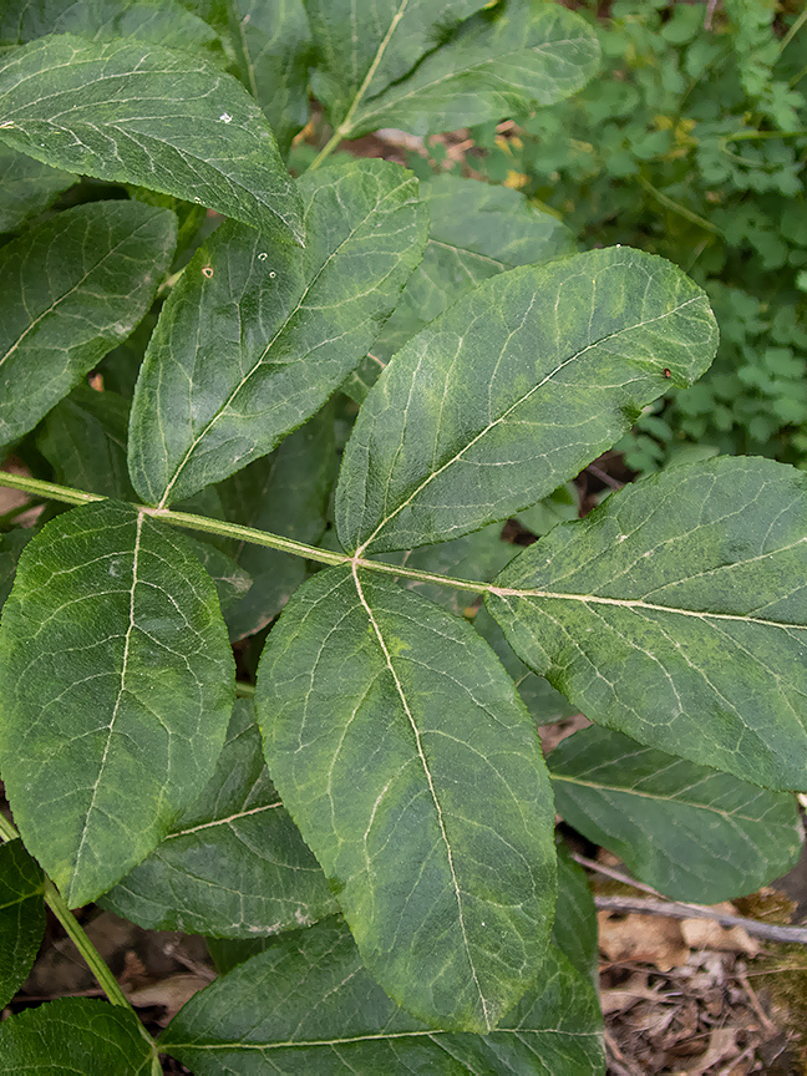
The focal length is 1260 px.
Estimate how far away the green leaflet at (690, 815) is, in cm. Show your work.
Edge pixels: (546, 763), (799, 855)
Physical size ≈ 5.4 cm
Size in pixels = √((799 - 546)² + (855 - 763)²) = 269 px
Distance = focal length × physical size / size in pixels = 1260 × 5.4 / 269 = 25.3 cm
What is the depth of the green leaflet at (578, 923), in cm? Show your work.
Edge pixels: (560, 844), (596, 985)
Physical size ≈ 2.8 cm
Size in pixels = √((596 - 560)² + (985 - 844)²) = 146 px
Distance = focal length × physical size / size in pixels = 1260 × 2.8 / 146 = 24.2 cm
